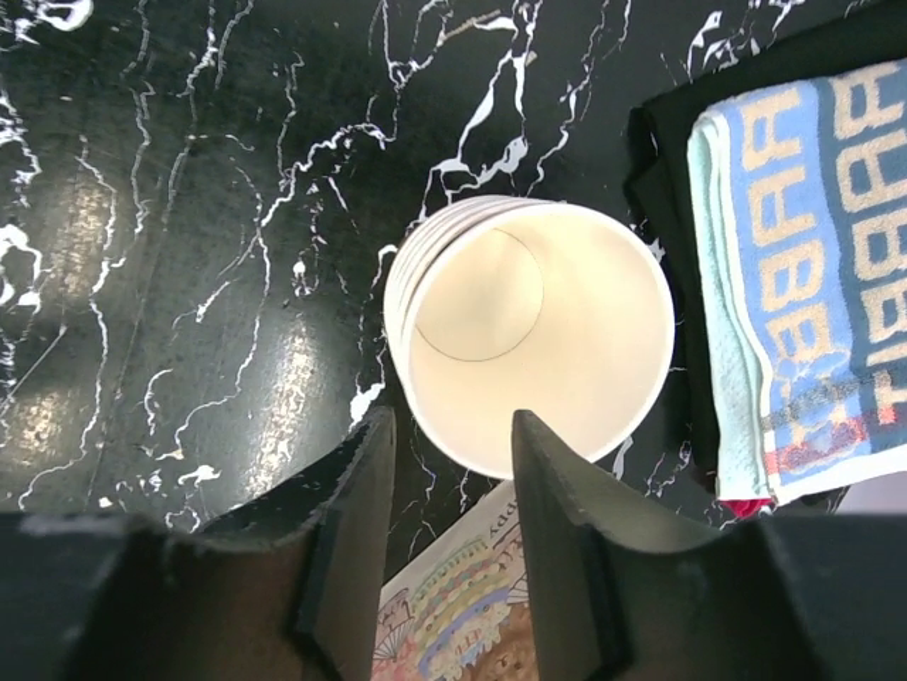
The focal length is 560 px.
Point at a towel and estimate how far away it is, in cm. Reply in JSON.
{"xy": [804, 173], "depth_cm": 30.2}
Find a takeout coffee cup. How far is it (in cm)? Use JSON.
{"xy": [525, 304], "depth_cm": 27.5}
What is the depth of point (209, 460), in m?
0.317
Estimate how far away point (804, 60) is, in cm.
30.7
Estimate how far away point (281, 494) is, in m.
0.089
